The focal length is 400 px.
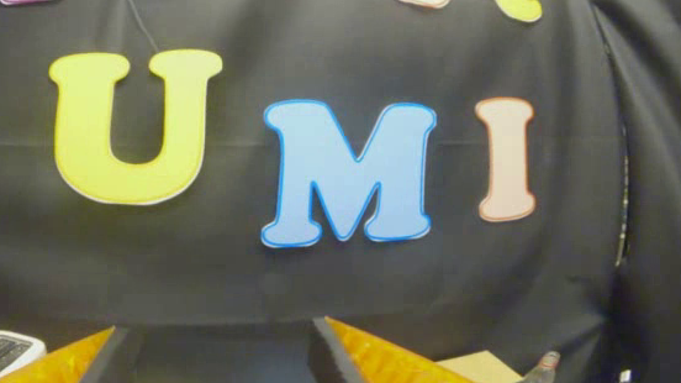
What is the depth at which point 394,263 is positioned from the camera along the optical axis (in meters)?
0.841

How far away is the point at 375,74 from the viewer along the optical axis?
81.0 cm

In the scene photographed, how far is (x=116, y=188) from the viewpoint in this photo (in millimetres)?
660

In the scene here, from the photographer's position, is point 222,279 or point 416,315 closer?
point 222,279

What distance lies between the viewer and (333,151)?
791 millimetres

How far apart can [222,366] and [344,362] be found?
19.70 inches

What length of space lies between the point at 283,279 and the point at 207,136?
35.9 centimetres

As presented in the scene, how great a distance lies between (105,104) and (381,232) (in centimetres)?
63.8

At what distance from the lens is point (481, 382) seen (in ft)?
2.499

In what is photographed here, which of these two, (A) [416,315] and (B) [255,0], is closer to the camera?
(B) [255,0]

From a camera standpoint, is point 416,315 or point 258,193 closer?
point 258,193

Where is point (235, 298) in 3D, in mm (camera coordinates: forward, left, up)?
(752, 199, -248)

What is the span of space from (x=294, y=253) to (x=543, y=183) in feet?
2.232

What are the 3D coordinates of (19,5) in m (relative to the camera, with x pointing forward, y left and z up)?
(0.567, 0.684, 0.477)

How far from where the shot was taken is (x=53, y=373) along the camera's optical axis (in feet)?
0.300

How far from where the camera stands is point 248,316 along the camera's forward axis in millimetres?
762

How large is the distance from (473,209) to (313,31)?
1.870ft

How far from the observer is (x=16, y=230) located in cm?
59.8

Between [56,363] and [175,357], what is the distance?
0.524m

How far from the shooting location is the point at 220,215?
0.733 meters

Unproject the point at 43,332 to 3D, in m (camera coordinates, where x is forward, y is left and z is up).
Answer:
(0.629, 0.600, -0.380)
